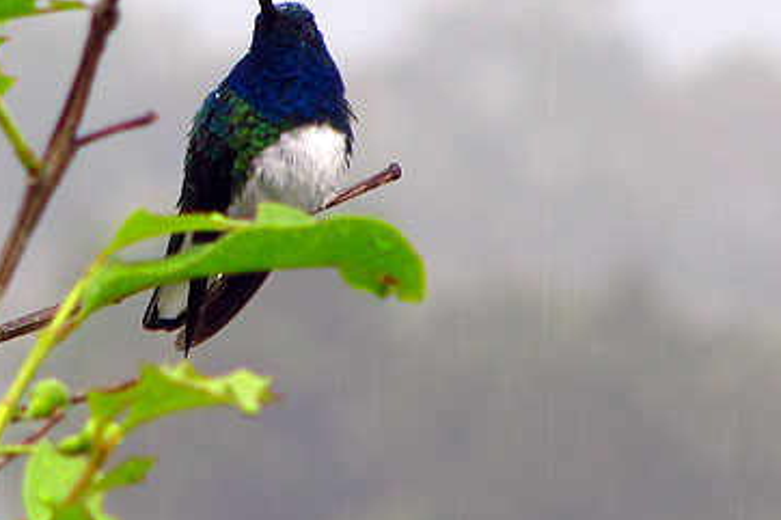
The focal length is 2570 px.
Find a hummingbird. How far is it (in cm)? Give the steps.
Pixel: (255, 154)
Edge pixels: (182, 348), (311, 16)
Size in pixels = √((311 − 182)² + (348 − 16)²) = 356 px
Actual size ≈ 8.3 cm
Distance = focal length × actual size ÷ size in pixels = 2570 × 8.3 ÷ 356 = 59.9 cm
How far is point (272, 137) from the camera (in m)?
0.596
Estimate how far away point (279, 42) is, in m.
0.605
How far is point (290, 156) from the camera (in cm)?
59.2
